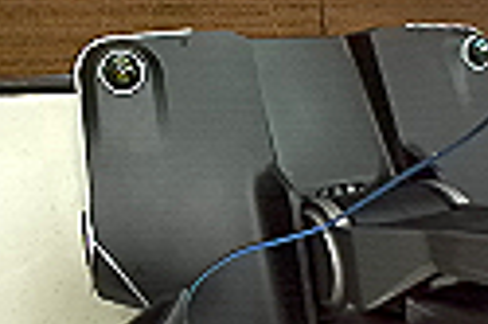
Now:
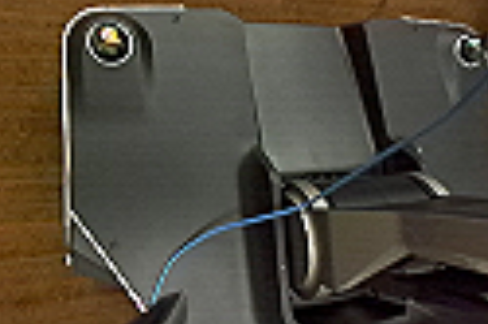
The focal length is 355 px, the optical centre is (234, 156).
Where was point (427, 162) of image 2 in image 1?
[442, 168]
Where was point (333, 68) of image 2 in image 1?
[342, 78]
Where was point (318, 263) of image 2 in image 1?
[342, 281]
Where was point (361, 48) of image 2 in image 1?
[368, 57]
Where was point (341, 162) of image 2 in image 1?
[355, 172]
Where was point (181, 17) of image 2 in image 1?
[189, 40]
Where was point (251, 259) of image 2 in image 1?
[275, 279]
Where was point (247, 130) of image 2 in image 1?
[263, 150]
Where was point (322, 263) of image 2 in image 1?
[346, 281]
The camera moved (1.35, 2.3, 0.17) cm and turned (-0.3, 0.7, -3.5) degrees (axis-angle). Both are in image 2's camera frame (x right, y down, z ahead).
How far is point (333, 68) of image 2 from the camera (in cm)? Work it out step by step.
In image 1: (342, 78)
Lens distortion: small
Without the rotation = (342, 78) rotated by (0.3, -0.7, 3.5) degrees = (342, 83)
Disparity in y = 83 - 68 = 15 px
Pixels from centre = 83 - 156 = -73 px
Depth = (focal length * move down - pixels from centre * move ahead) / disparity = (355 * 2.3 - (-73) * 0.17) / 15 = (816.5 - (-12.41)) / 15 = 828.91 / 15 = 55.3 cm
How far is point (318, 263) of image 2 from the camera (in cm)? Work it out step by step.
In image 1: (342, 281)
Lens distortion: small
Without the rotation = (342, 281) rotated by (0.3, -0.7, 3.5) degrees = (329, 285)
Disparity in y = 285 - 263 = 22 px
Pixels from centre = 285 - 156 = 129 px
Depth = (focal length * move down - pixels from centre * move ahead) / disparity = (355 * 2.3 - 129 * 0.17) / 22 = (816.5 - 21.93) / 22 = 794.57 / 22 = 36.1 cm
